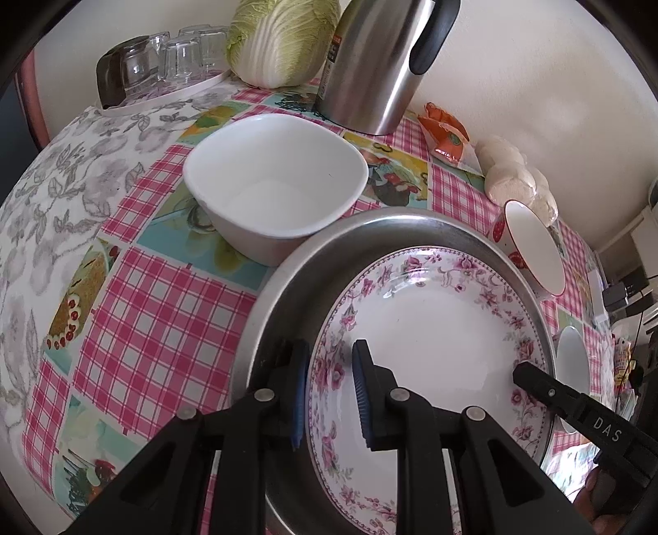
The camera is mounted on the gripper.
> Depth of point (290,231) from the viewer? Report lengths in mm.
121 millimetres
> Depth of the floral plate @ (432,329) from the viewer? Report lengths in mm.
152 millimetres
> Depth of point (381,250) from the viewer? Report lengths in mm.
138 millimetres
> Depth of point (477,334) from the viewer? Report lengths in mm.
158 millimetres
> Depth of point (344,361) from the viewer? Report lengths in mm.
126 millimetres
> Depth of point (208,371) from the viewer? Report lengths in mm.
140 millimetres
